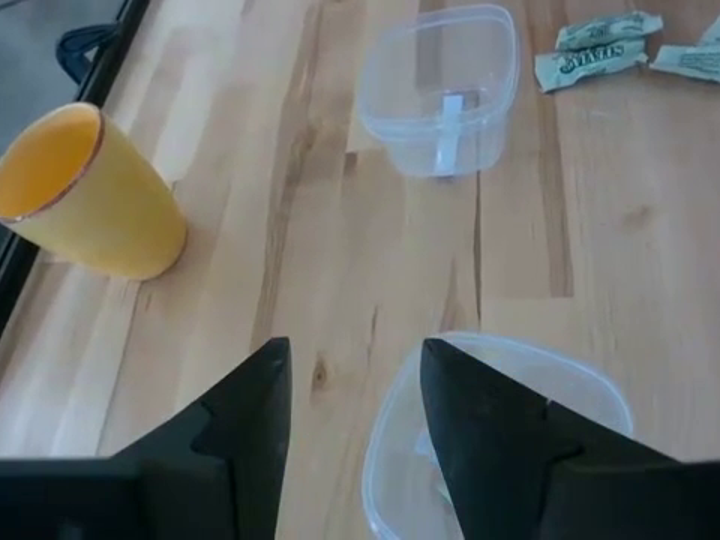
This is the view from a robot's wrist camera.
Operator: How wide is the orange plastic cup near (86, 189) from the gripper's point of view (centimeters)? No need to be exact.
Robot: 8 cm
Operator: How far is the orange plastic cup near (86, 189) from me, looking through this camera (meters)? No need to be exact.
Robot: 0.26 m
